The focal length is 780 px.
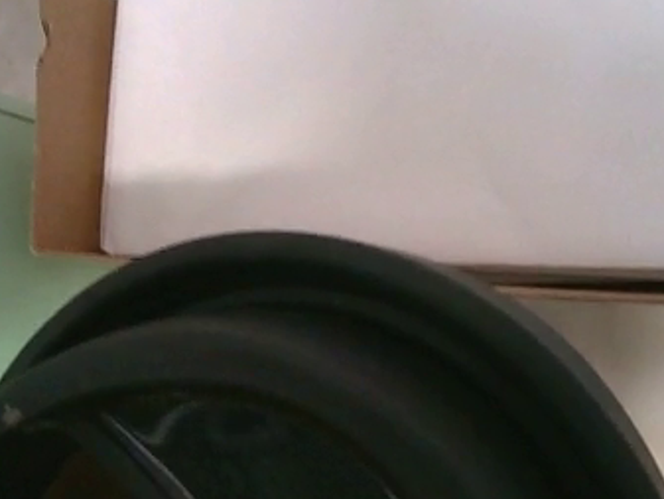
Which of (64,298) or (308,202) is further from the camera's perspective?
(64,298)

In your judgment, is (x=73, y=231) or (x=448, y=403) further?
(x=73, y=231)

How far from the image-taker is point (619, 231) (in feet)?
0.42

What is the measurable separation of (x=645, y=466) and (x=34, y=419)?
0.06 metres

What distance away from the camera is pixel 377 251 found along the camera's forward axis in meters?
0.08

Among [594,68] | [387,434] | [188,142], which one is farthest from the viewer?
[188,142]

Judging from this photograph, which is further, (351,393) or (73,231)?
(73,231)

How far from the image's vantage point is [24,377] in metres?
0.07

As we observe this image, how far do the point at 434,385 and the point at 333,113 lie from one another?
0.09 metres

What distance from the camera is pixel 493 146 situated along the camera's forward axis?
13.9 centimetres

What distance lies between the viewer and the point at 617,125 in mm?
131

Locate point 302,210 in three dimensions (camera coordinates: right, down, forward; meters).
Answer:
(-0.006, -0.008, 0.153)

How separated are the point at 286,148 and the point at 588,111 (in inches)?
2.24

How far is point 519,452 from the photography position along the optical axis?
0.221 feet

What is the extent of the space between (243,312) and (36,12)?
0.654ft

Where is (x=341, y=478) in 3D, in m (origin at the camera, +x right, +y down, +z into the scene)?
(0.001, 0.020, 0.067)

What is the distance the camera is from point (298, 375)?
6.6cm

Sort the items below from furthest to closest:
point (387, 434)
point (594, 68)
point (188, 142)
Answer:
point (188, 142)
point (594, 68)
point (387, 434)

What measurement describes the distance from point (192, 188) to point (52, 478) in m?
0.09

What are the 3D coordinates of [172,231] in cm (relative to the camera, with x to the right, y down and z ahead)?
(-3.4, -0.4, 16.5)

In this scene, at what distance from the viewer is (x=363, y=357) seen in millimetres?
69

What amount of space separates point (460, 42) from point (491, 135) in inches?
0.71

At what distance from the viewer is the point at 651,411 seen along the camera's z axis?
0.542 feet
